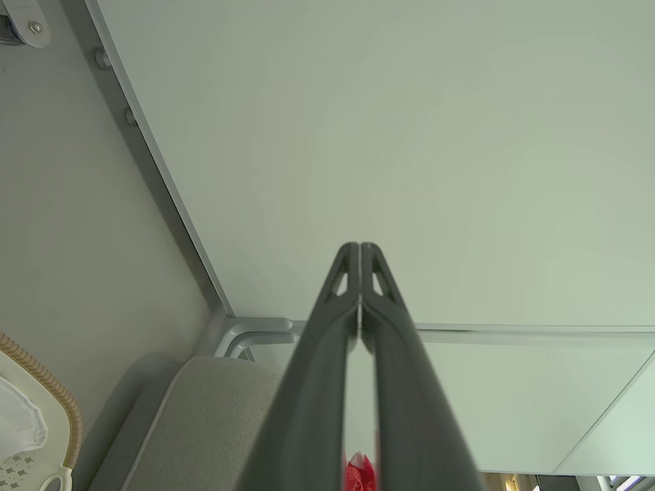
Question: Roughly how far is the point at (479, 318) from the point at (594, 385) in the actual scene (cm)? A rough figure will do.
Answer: Best guess: 42 centimetres.

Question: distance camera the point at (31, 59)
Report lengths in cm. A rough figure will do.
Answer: It's 48 centimetres away.

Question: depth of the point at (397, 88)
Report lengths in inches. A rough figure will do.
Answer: Somewhere near 20 inches.

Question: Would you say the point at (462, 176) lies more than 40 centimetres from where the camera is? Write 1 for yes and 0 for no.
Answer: 1

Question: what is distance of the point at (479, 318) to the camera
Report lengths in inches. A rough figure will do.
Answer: The depth is 31 inches.

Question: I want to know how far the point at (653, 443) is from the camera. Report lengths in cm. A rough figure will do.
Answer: 102 centimetres.

